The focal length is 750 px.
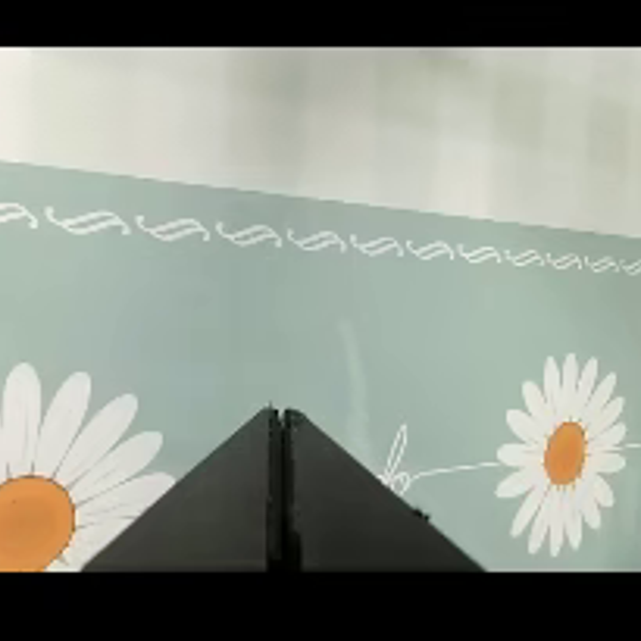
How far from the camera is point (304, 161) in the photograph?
1.089 ft

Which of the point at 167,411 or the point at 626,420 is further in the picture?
the point at 626,420

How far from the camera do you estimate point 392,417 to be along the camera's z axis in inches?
14.63

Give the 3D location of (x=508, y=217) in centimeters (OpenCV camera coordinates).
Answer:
(10.1, -5.6, 41.0)

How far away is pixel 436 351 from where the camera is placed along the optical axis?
0.385 metres

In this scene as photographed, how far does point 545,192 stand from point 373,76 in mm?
133

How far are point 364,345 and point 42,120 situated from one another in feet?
0.568

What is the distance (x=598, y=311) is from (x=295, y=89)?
0.799ft

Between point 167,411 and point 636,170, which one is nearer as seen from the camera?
point 167,411

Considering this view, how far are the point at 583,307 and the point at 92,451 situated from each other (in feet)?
0.987

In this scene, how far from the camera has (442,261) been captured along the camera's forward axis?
38.4 cm

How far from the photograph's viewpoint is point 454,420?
0.397 meters

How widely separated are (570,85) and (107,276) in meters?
0.292

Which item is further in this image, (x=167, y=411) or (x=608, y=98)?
(x=608, y=98)

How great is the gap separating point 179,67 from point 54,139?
0.194 ft

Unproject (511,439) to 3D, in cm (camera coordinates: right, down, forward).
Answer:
(10.6, 6.6, 42.3)

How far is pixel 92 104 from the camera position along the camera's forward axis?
0.276 meters

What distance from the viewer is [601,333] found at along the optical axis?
46.4 centimetres

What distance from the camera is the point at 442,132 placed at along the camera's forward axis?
377 millimetres

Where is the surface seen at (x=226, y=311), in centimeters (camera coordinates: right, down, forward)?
(-3.9, -0.4, 31.4)

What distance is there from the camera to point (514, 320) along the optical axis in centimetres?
41.8
